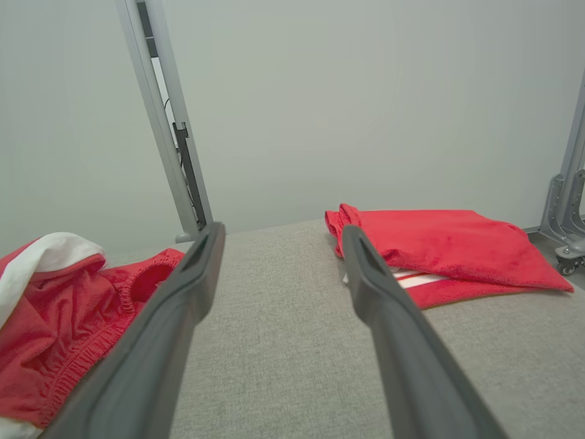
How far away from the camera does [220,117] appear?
25.86 inches

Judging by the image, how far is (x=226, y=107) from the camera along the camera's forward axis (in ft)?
2.131

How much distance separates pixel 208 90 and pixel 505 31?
0.672 meters

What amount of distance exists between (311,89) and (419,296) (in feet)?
1.743

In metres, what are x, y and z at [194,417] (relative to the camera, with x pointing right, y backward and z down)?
(-0.066, -0.195, 0.132)

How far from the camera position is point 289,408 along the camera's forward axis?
0.197 m

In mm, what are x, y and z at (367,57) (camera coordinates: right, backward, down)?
(161, -640, -352)

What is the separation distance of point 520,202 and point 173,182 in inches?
36.96

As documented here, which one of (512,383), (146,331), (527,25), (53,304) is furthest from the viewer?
(527,25)

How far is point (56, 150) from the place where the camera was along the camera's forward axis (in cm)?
62.1

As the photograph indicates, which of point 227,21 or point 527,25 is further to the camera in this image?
point 527,25

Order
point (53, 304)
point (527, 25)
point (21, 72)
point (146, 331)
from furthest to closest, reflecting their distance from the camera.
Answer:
point (527, 25) → point (21, 72) → point (53, 304) → point (146, 331)

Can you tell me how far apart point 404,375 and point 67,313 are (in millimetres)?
271

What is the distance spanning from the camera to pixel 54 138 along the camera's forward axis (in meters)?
0.610

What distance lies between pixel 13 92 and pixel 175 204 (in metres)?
0.387

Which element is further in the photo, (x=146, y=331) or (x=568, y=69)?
(x=568, y=69)

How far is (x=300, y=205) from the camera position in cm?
76.8

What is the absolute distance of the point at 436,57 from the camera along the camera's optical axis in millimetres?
655

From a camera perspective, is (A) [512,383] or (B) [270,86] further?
(B) [270,86]

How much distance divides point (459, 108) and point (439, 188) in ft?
0.661

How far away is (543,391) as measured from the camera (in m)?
0.194

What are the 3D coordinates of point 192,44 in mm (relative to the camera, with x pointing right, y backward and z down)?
(-203, -592, -355)

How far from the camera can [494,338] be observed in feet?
0.770
